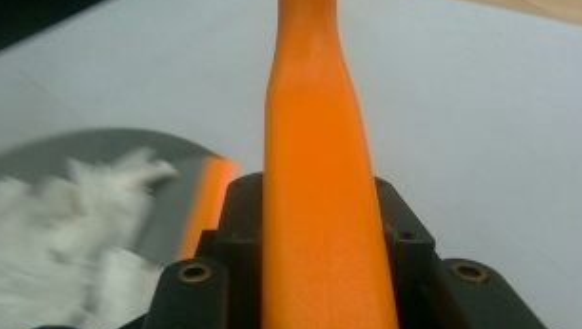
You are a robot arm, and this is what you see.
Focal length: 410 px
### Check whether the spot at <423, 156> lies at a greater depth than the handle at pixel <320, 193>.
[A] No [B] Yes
B

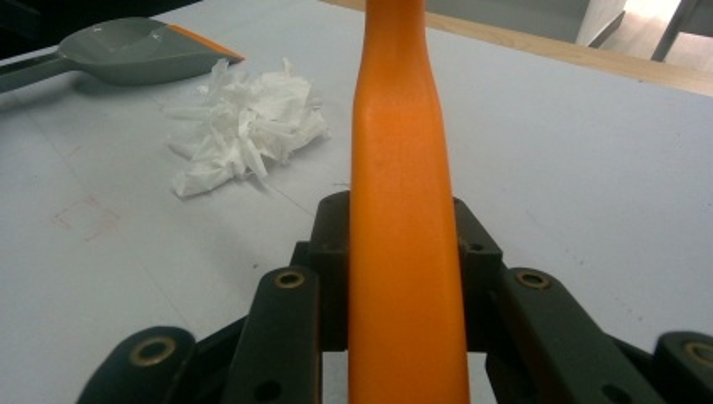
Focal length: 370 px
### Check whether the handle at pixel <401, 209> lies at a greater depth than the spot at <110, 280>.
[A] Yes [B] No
B

